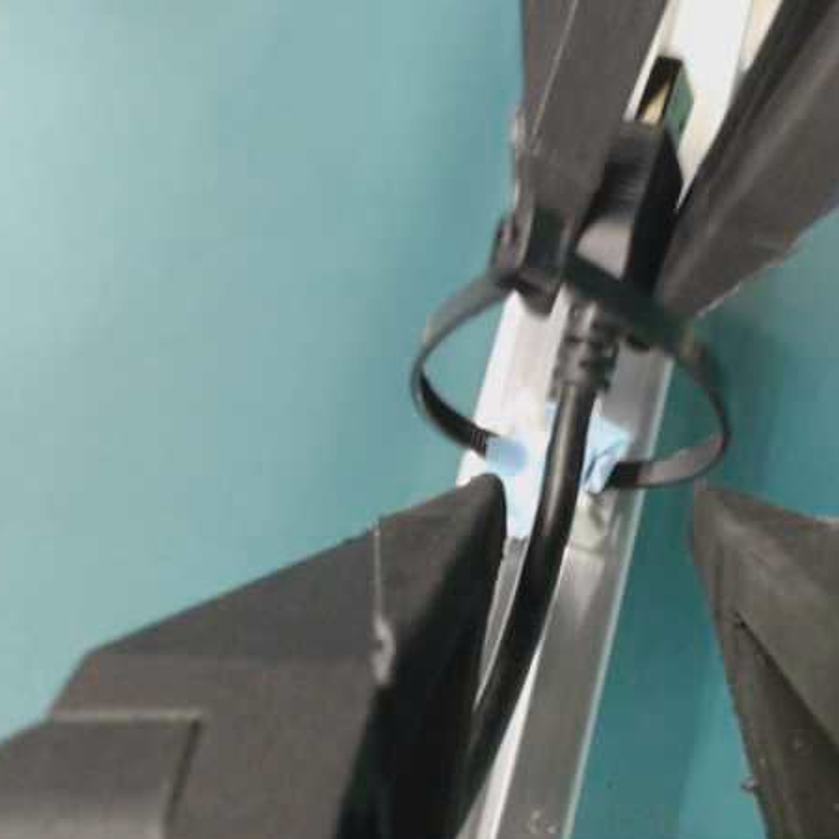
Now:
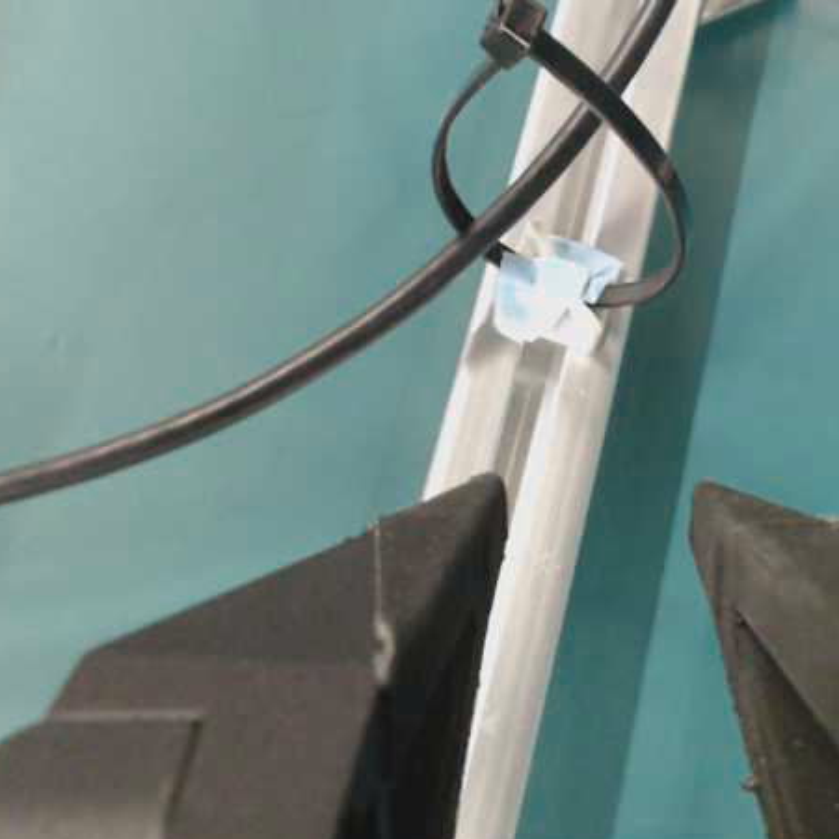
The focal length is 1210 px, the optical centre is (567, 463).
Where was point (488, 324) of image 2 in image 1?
hidden
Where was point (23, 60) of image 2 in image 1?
out of view
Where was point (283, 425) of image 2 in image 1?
hidden
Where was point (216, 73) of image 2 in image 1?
[157, 182]
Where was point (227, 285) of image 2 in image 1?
[164, 443]
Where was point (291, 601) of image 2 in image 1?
on the gripper
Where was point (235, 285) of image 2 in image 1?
[173, 443]
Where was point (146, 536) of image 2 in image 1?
hidden
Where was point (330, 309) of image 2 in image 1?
[286, 472]
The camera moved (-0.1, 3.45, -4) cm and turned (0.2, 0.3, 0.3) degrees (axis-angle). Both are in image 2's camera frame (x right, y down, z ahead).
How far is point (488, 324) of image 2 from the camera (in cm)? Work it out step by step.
Same point in image 1: hidden, so can't triangulate
Estimated depth: about 23.7 cm
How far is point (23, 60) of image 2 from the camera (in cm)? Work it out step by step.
Same point in image 1: out of view, so can't triangulate
Estimated depth: about 26.2 cm
